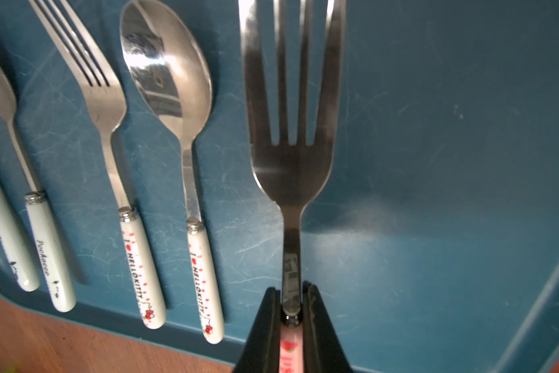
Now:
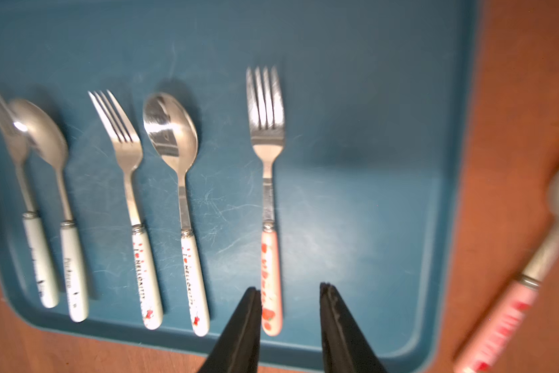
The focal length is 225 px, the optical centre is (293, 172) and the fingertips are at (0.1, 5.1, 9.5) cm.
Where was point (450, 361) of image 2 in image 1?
out of view
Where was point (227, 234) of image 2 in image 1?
[251, 230]
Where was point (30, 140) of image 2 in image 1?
out of view
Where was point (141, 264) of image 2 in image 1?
[135, 258]
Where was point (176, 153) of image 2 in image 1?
[178, 110]
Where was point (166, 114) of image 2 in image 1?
[155, 36]
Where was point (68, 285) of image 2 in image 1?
[45, 272]
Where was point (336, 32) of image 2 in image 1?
out of view
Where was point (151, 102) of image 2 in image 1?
[128, 11]
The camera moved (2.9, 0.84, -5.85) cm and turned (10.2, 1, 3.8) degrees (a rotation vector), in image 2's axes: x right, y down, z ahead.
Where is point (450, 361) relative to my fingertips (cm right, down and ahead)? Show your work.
Same point in image 1: out of view, so can't triangulate
Depth by eye ~ 17.4 cm
Right of the camera ~ 12.3 cm
Down from the camera ~ 13.6 cm
From the fingertips = (right, down, depth) - fingertips = (12.3, 13.6, 17.4) - (0.1, 5.1, 9.5) = (12.2, 8.5, 7.9) cm
Between the fingers? no
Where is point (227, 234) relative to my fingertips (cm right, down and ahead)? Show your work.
Same point in image 1: (251, 230)
Lens distortion: small
Without the rotation = (251, 230) rotated by (-10.2, -1, -3.8) degrees = (250, 279)
Parallax in y = 279 - 234 = 45 px
Pixels from centre = 279 - 172 = 107 px
Depth = (focal length * move down - pixels from centre * move ahead) / parallax = (225 * 0.84 - 107 * (-5.85)) / 45 = (189 - (-625.95)) / 45 = 814.95 / 45 = 18.1 cm
Right of the camera ~ -5.3 cm
Down from the camera ~ 4.6 cm
From the fingertips = (right, down, depth) - fingertips = (-5.3, 4.6, 18.1) - (0.1, 5.1, 9.5) = (-5.4, -0.5, 8.6) cm
Between the fingers? no
